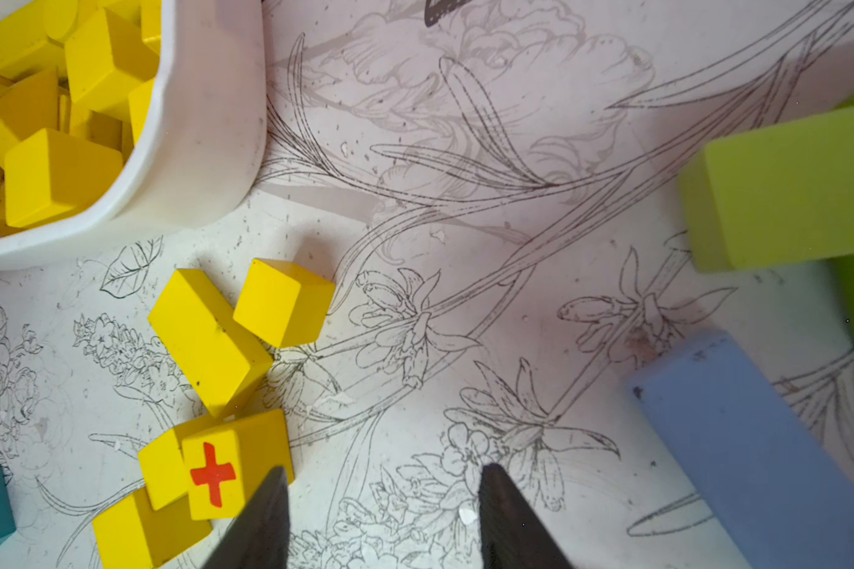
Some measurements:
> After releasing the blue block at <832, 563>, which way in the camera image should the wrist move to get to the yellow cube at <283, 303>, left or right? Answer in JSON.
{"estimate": "left"}
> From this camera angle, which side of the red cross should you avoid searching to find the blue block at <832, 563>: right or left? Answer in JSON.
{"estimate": "left"}
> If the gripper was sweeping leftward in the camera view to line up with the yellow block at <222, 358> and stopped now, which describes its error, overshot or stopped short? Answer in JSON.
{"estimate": "stopped short"}
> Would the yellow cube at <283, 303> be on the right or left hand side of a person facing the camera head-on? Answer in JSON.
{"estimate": "right"}
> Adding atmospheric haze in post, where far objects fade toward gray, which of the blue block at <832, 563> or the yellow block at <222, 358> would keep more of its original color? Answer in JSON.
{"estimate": "the blue block"}
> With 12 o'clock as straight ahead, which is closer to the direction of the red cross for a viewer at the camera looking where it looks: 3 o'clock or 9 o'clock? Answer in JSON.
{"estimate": "9 o'clock"}
